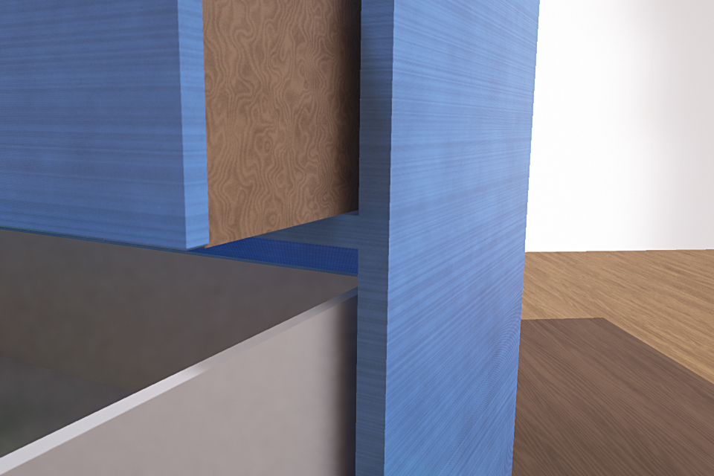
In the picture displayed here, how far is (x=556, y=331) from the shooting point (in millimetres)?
1254

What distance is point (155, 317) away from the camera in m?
0.477

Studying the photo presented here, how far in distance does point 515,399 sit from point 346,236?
37.6 centimetres

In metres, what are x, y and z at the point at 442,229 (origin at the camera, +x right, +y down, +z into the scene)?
(0.052, -0.005, 0.386)

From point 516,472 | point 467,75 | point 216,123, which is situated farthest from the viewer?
point 516,472

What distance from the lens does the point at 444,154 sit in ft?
1.234

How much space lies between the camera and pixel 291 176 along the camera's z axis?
282 millimetres

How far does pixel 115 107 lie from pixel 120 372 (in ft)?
1.092

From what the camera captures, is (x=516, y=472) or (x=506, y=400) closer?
(x=506, y=400)

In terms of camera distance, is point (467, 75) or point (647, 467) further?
point (647, 467)

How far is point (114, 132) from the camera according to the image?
23.0 cm

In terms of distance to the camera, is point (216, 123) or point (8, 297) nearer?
point (216, 123)

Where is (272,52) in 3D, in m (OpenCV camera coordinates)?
(-0.035, -0.076, 0.261)

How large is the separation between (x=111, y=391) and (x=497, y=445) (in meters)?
0.337

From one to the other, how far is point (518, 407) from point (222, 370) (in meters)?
0.748

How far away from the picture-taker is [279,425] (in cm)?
29.2

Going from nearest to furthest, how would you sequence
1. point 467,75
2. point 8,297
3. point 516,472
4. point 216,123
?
point 216,123 → point 467,75 → point 8,297 → point 516,472

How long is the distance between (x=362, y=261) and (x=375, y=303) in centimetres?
2.2

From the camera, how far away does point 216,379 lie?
247mm

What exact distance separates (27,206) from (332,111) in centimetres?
14.1

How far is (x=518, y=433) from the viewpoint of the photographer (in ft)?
2.738

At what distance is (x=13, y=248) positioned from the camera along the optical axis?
1.780ft

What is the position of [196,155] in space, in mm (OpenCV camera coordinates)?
(-56, -29, 223)
